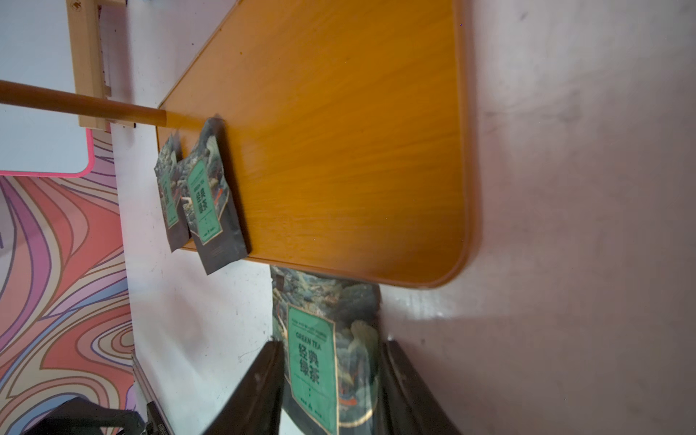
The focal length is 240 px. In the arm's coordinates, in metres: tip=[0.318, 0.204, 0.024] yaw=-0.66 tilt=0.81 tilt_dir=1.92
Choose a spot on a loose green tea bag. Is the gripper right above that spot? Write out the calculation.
Loose green tea bag: at (326, 350)
Where the gripper would land: (346, 350)
Offset right in the picture ≈ -0.012 m
Offset up in the picture ≈ -0.004 m
Picture right, in the arm's axes = (cos(yaw), sin(yaw)) = (cos(-0.66), sin(-0.66)) = (0.790, -0.613)
Picture up, in the arm's axes = (-sin(yaw), cos(yaw)) = (0.613, 0.790)
Move = offset right * picture right + offset up * picture up = -0.012 * (0.790, -0.613) + (-0.004) * (0.613, 0.790) = (-0.012, 0.004) m
New position = tip + move = (0.318, 0.204) + (-0.012, 0.004) = (0.306, 0.208) m
Distance to move = sqrt((-0.012)^2 + 0.004^2) = 0.013 m
Lined up (within 0.02 m)? 0.013 < 0.02, so yes
